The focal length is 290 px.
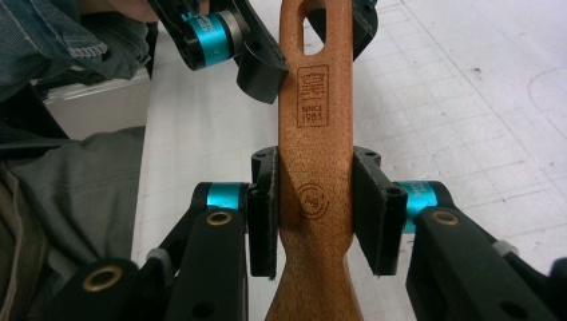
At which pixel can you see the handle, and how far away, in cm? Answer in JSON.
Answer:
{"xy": [314, 134], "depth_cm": 8.8}

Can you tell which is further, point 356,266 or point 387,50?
point 387,50

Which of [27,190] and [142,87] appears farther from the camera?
[142,87]

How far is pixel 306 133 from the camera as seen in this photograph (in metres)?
0.089

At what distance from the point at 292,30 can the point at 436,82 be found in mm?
162

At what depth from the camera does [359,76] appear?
229mm

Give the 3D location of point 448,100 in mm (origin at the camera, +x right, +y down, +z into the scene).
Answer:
(116, -41, 203)

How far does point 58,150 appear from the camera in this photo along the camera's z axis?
12.12 inches

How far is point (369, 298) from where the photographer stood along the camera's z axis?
143 millimetres

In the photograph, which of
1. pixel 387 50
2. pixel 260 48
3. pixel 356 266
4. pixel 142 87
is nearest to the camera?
pixel 260 48

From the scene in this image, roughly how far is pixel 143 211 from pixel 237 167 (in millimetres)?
68

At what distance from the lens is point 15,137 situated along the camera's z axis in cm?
35.4

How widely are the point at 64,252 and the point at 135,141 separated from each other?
0.392 feet

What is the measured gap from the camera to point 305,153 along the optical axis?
9.0 centimetres

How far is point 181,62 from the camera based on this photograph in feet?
0.906

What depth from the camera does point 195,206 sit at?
0.257ft

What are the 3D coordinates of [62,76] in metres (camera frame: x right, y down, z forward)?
(-1.010, -0.376, 1.312)

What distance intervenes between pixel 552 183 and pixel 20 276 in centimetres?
36.5
